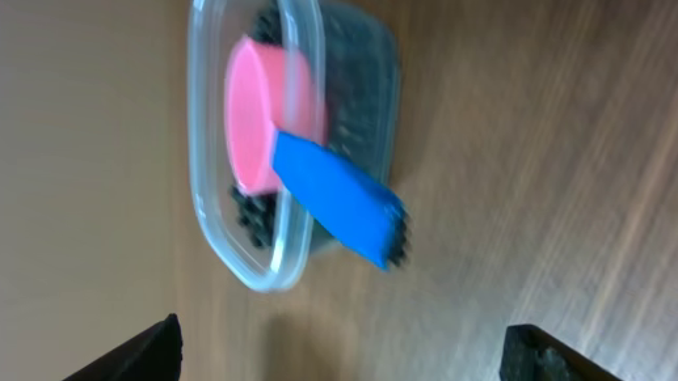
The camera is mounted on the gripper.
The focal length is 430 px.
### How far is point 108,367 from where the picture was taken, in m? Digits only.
0.070

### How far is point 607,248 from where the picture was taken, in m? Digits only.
0.152

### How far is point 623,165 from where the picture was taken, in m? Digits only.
0.145

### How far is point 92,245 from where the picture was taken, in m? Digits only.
0.537

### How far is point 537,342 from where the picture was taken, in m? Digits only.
0.082

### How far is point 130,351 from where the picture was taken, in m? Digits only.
0.076

